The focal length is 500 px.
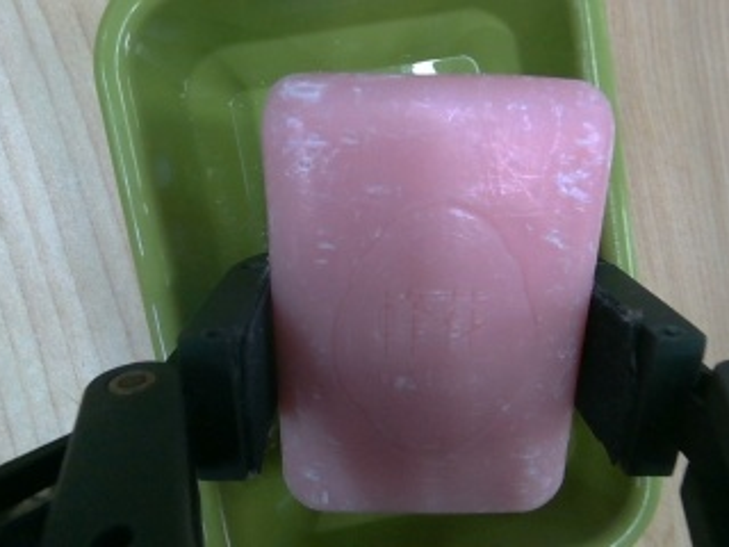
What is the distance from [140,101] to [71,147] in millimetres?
46

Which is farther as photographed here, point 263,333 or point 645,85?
point 645,85

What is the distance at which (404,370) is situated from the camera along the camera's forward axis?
0.069 m

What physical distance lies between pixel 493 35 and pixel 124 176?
0.077 m

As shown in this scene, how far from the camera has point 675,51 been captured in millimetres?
122

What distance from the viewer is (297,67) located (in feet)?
0.355

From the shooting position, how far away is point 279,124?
6.2cm

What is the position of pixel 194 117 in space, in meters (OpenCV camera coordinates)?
(-0.034, -0.032, 0.102)

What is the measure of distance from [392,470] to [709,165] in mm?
115

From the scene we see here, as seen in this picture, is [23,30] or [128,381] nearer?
[128,381]

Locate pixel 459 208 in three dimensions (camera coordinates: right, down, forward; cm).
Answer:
(1.2, -0.8, 6.1)

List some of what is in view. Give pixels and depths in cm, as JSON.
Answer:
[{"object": "green soap dish", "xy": [158, 112], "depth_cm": 9.2}]

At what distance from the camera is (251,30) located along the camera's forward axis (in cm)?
9.9

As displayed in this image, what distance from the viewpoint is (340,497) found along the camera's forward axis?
0.079m

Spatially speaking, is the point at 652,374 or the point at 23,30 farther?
the point at 23,30

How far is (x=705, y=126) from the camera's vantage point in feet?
0.404

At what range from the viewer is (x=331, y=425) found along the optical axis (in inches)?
2.89

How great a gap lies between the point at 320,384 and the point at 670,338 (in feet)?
0.154
